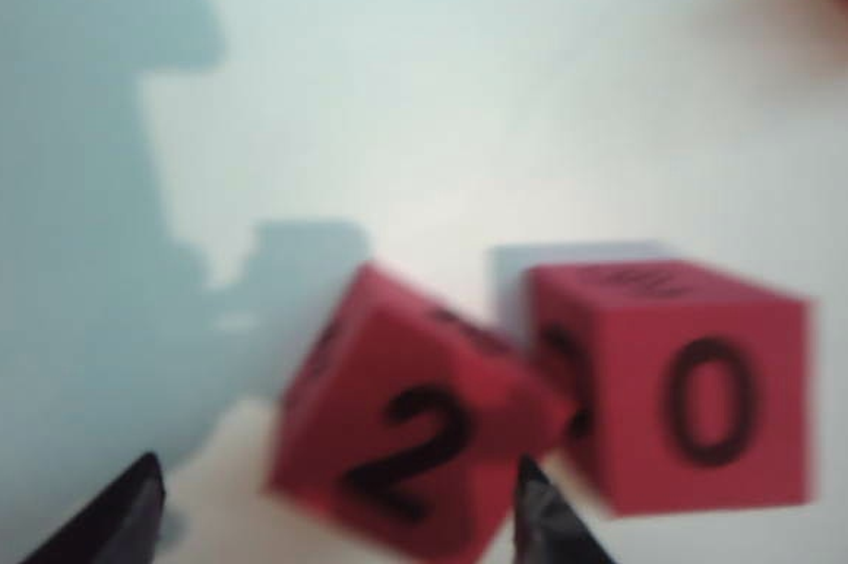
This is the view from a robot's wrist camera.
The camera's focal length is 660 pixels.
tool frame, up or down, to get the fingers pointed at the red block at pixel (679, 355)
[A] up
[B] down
[B] down
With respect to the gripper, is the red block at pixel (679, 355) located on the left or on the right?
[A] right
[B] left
[A] right
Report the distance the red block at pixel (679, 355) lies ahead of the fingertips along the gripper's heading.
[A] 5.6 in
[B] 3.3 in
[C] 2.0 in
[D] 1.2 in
[C] 2.0 in
